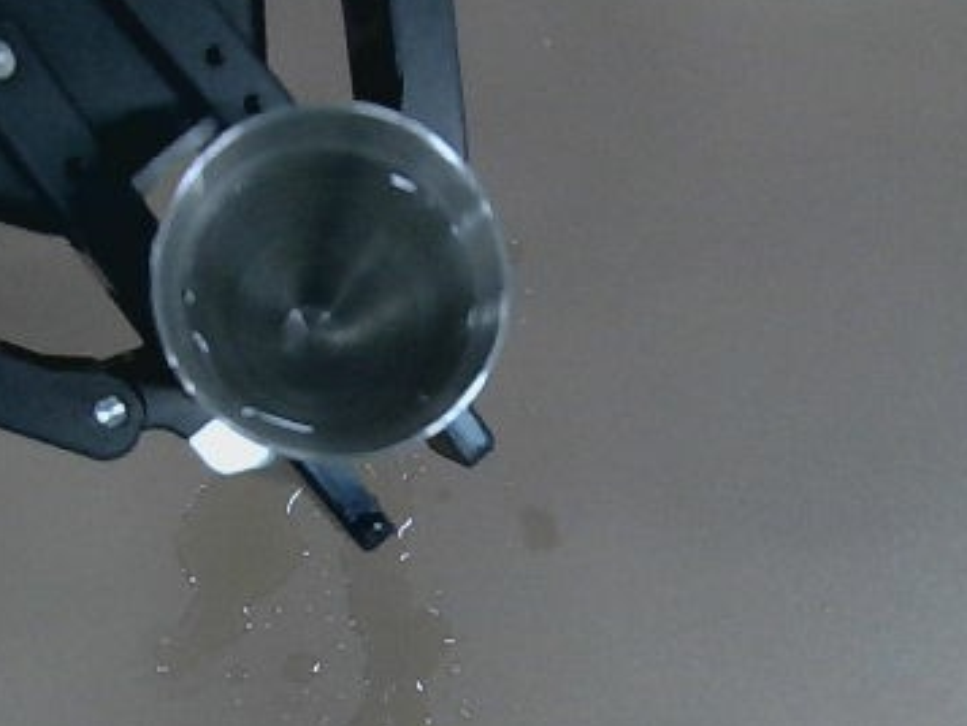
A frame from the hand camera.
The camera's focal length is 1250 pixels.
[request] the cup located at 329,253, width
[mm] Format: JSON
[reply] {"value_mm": 48}
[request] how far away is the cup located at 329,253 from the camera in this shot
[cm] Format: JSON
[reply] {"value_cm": 18.8}
